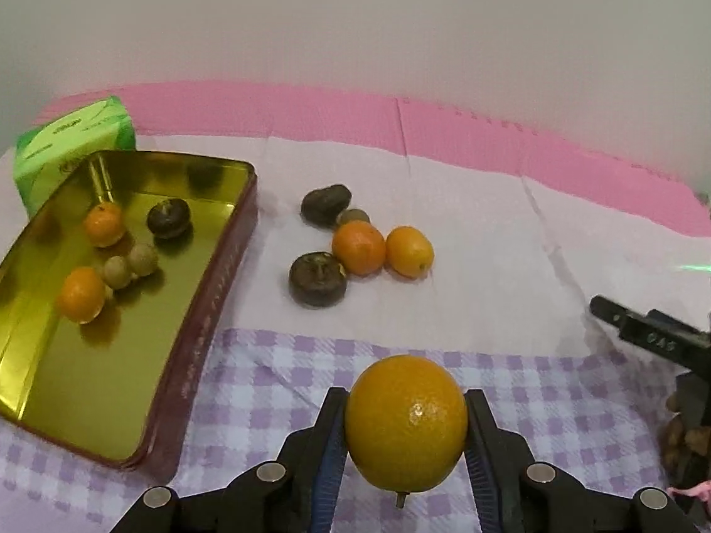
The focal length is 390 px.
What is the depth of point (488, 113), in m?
0.529
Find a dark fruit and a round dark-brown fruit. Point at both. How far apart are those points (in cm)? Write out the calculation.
Dark fruit: pixel (170, 217), depth ≈ 25.8 cm
Round dark-brown fruit: pixel (316, 277), depth ≈ 26.0 cm
Difference in the image plane ≈ 13.2 cm
Depth difference = 26.0 − 25.8 = 0.2 cm
Total distance = √(difference in the image plane² + depth difference²) = √(13.2² + 0.2²) = 13.2 cm
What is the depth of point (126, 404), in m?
0.192
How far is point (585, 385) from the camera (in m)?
0.286
